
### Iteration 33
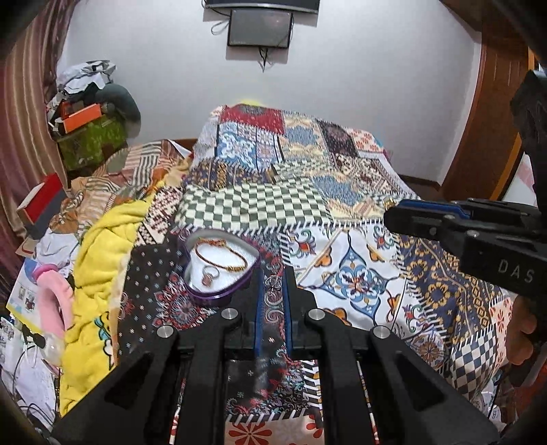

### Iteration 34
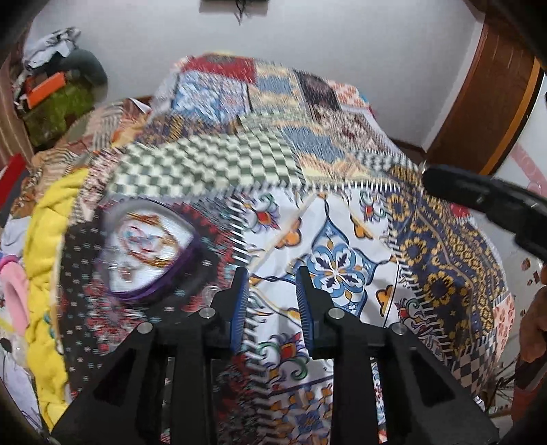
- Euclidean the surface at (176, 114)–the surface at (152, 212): 323 mm
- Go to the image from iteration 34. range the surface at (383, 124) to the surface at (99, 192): 2047 mm
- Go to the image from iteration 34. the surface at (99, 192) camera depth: 208 mm
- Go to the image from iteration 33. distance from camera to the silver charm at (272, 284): 260 mm
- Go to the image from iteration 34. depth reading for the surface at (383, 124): 1604 mm
